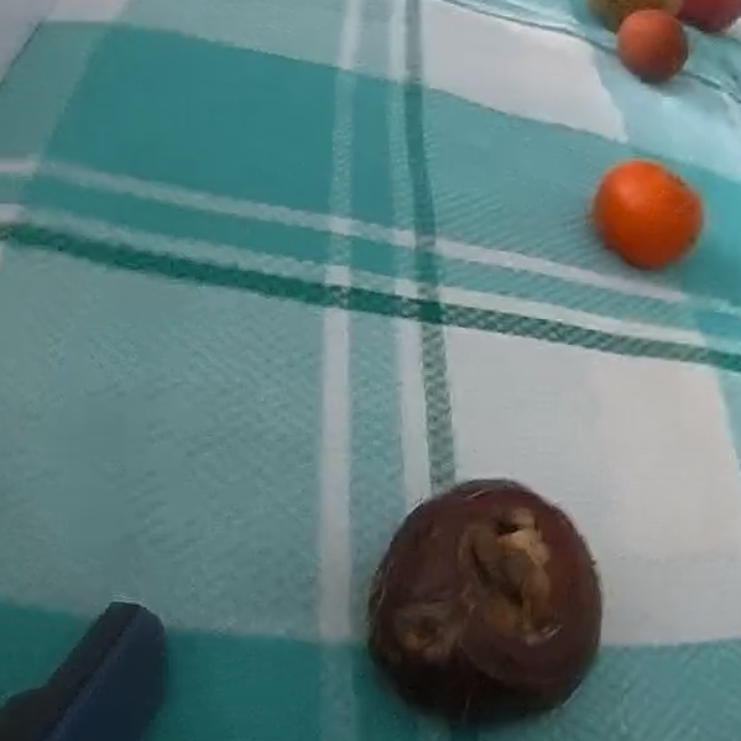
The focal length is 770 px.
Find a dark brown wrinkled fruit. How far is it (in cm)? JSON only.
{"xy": [486, 603], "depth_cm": 11.9}
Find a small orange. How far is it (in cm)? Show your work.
Location: (647, 213)
Opposite edges: (601, 179), (689, 249)
Apparent size = sqrt((689 - 601)^2 + (249 - 179)^2) = 112 px
True size ≈ 3.3 cm
Distance = focal length * true size / apparent size = 770 * 3.3 / 112 = 22.7 cm
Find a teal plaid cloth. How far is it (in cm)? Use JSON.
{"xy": [261, 346], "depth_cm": 15.5}
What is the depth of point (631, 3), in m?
0.310
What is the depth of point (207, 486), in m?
0.133
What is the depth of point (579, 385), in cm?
18.3
